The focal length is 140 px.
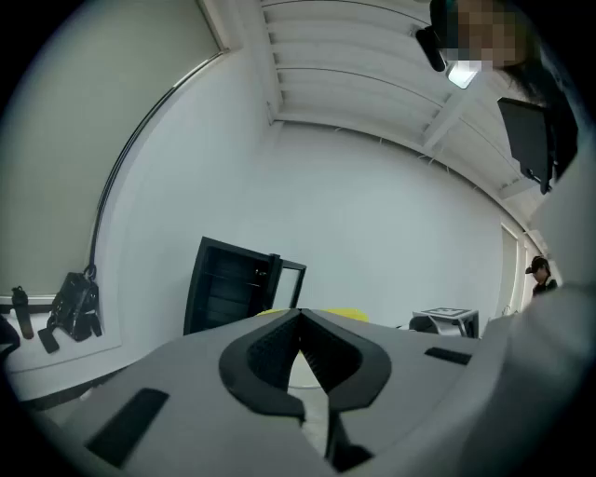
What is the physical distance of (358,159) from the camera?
57.10 inches

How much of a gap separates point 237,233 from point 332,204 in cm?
101.4

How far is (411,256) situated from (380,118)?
5.650 feet

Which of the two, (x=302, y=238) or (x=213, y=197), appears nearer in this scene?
(x=213, y=197)

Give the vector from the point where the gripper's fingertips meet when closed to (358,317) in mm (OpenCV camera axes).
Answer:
(77, 60, 69)

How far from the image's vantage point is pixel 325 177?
1.44m

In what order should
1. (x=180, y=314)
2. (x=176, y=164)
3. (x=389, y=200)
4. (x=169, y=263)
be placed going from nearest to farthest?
(x=176, y=164) < (x=169, y=263) < (x=180, y=314) < (x=389, y=200)

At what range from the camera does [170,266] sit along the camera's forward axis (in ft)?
2.48

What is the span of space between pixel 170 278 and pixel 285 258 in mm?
952

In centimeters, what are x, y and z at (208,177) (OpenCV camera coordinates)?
(-70.0, -47.4, 92.9)

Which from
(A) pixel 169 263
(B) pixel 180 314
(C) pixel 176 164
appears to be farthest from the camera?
(B) pixel 180 314

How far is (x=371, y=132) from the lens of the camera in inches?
54.37

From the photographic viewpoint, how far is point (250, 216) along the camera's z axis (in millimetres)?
1403

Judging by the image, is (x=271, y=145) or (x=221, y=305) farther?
(x=271, y=145)

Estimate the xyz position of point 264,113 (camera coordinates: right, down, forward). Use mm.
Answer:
(-413, -1535, 1359)

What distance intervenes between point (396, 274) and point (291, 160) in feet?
5.50

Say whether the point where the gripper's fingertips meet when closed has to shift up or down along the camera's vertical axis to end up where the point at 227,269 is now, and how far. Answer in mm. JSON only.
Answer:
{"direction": "down", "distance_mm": 156}

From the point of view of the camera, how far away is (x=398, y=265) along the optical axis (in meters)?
1.25

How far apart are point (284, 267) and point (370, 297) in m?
1.00

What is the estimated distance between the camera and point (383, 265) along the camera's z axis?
4.160ft

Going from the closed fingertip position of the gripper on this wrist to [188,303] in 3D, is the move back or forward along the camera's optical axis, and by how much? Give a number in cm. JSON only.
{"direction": "forward", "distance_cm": 42.8}

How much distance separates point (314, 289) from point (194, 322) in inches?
38.75

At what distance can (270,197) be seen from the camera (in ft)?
4.68

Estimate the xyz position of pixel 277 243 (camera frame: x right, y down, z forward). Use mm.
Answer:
(-201, 49, 1351)

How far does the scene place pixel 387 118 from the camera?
4.276ft

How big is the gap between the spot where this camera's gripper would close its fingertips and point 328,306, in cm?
130.0

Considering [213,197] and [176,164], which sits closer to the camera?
[176,164]
